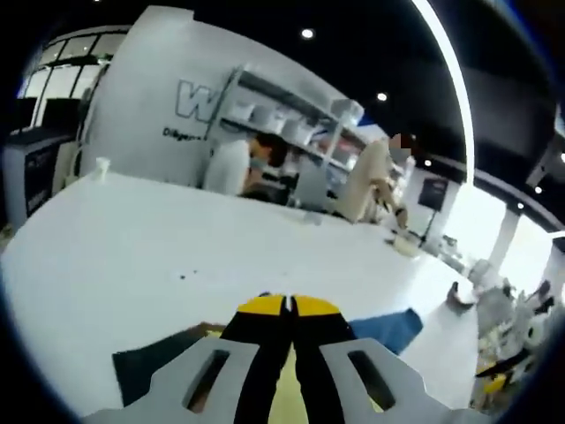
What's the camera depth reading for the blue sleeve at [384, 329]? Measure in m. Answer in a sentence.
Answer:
The z-distance from the camera to the blue sleeve at [384, 329] is 0.330 m.
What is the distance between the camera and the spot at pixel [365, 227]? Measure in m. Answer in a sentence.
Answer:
Along the camera's viewing axis, the spot at pixel [365, 227] is 1.517 m out.
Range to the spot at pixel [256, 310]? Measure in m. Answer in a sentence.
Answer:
From where the picture was taken, the spot at pixel [256, 310] is about 0.087 m away.
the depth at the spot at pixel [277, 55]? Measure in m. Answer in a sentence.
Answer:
The spot at pixel [277, 55] sits 2.035 m from the camera.
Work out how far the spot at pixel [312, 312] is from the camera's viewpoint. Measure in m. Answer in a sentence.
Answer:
The image puts the spot at pixel [312, 312] at a depth of 0.088 m.
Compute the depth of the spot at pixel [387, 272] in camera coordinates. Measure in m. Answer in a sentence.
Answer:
Measured from the camera, the spot at pixel [387, 272] is 0.696 m away.
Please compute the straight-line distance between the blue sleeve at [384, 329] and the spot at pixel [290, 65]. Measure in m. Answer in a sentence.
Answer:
The Euclidean distance from the blue sleeve at [384, 329] to the spot at pixel [290, 65] measures 3.140 m.
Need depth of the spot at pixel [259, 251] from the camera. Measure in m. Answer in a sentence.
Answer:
The estimated depth of the spot at pixel [259, 251] from the camera is 0.526 m.
